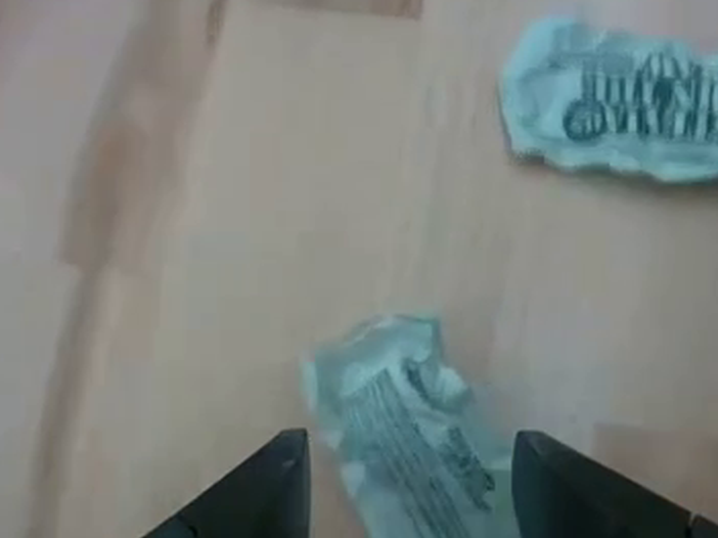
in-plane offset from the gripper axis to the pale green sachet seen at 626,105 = right by 4 centimeters, up by 6 centimeters
